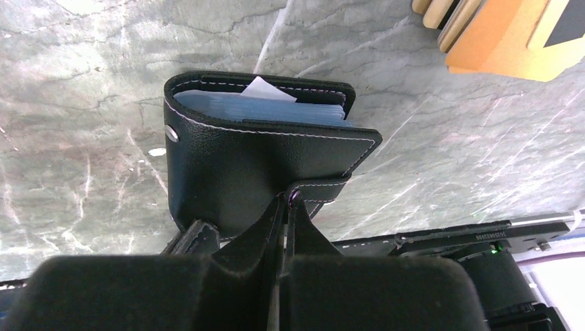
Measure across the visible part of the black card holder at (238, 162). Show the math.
True size ≈ 7.8 cm
Edge pixels: (167, 154), (369, 154)
Size in pixels = 369 − 167 = 202 px
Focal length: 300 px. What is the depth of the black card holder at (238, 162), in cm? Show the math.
Distance from the camera = focal length × true size / size in pixels = 300 × 7.8 / 202 = 11.6 cm
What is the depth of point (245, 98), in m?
0.101
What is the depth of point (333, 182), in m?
0.136
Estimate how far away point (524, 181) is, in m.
0.219
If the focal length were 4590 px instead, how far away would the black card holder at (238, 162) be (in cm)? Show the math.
Distance from the camera = focal length × true size / size in pixels = 4590 × 7.8 / 202 = 177.2 cm
